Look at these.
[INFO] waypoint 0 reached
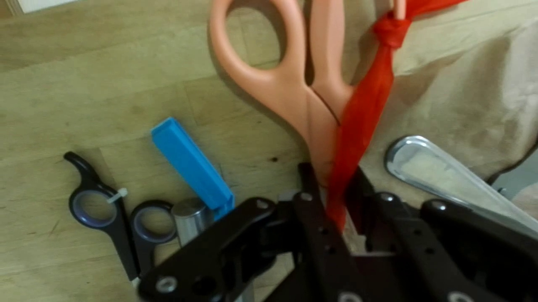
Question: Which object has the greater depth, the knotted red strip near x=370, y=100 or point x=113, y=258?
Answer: Point x=113, y=258.

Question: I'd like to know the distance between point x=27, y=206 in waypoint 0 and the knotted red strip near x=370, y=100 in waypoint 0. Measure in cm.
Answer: 20.0 cm.

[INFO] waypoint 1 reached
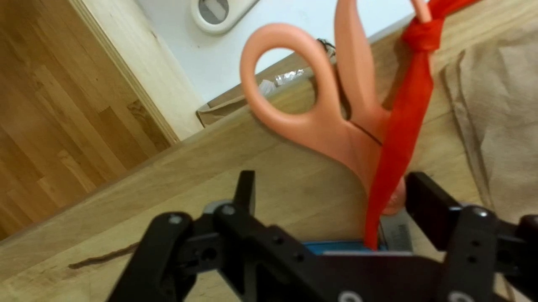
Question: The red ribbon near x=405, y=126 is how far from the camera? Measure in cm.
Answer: 13.4 cm.

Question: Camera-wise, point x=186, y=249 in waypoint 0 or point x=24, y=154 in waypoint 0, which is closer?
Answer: Point x=186, y=249 in waypoint 0.

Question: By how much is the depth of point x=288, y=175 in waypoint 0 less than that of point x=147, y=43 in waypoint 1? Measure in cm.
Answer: 12.3 cm.

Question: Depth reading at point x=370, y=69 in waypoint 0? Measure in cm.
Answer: 14.5 cm.

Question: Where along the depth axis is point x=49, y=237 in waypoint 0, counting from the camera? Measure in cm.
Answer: 18.9 cm.

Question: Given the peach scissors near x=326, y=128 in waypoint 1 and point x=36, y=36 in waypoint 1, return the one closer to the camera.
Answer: The peach scissors near x=326, y=128 in waypoint 1.

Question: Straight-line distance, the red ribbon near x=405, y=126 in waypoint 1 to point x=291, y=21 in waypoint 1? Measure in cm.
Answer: 21.9 cm.

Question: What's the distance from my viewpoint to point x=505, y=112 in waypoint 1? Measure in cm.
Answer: 14.2 cm.

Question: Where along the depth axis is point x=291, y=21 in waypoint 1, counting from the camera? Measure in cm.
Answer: 31.2 cm.

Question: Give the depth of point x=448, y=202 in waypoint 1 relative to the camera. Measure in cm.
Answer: 12.7 cm.

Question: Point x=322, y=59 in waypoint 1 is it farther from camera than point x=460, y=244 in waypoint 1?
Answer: Yes.

